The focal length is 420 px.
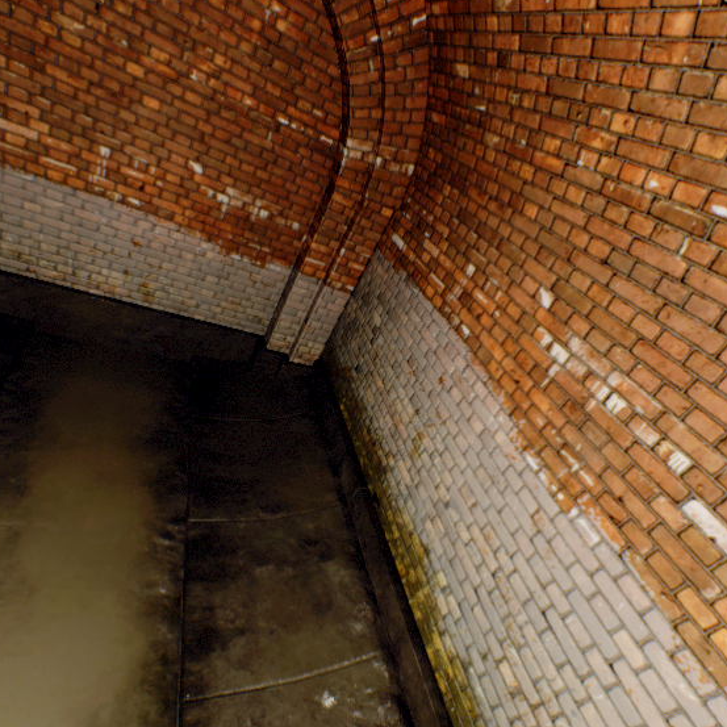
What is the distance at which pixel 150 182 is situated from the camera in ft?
13.2

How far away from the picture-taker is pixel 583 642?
206 centimetres

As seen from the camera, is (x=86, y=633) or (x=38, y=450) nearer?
(x=86, y=633)

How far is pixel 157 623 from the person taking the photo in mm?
2852

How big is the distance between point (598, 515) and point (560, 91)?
2260 millimetres

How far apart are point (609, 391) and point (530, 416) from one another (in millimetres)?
491

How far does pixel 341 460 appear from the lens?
4.23 m

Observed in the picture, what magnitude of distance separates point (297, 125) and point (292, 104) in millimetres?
179

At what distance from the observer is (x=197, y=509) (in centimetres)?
355

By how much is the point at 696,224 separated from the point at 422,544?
2.52 meters

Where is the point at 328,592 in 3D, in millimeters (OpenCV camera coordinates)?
(-289, 1815, 3290)

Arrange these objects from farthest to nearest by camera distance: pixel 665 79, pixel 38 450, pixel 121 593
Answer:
pixel 38 450, pixel 121 593, pixel 665 79

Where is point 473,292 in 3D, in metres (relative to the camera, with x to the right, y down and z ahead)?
(0.82, -0.53, 3.19)

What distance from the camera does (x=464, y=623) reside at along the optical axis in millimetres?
2669

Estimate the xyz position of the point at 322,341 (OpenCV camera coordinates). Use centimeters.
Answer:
(-52, -27, 521)

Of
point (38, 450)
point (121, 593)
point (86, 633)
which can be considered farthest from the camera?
point (38, 450)

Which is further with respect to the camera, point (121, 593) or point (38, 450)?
point (38, 450)

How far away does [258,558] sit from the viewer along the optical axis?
11.2 feet

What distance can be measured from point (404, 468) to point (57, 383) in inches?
137

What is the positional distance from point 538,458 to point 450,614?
124cm

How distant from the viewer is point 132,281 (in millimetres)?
4524

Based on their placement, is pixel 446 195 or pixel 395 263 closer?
pixel 446 195

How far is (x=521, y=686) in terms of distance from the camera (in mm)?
2272
